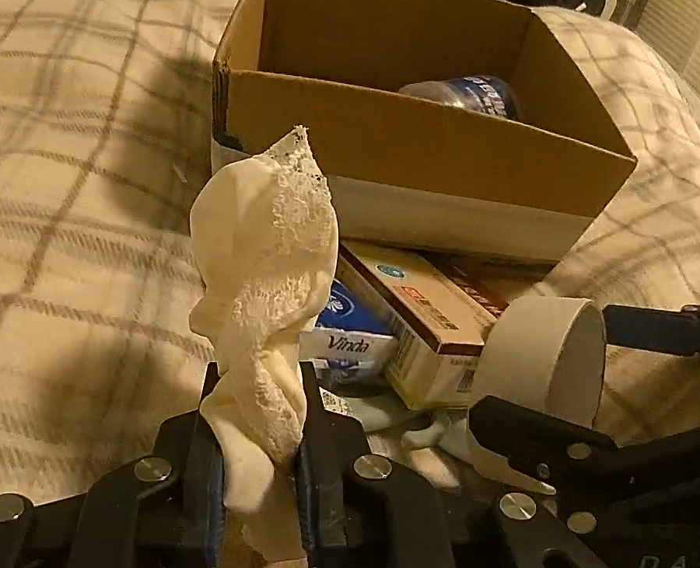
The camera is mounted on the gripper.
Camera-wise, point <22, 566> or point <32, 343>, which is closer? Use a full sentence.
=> Between point <32, 343> and point <22, 566>, the nearer to the camera turns out to be point <22, 566>.
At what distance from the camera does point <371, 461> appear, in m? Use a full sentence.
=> From the look of it, point <371, 461> is 0.082 m from the camera.
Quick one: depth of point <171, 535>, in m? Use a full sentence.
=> In this image, the depth of point <171, 535> is roughly 0.062 m.
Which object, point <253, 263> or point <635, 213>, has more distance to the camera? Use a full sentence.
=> Out of point <253, 263> and point <635, 213>, the one further from the camera is point <635, 213>.
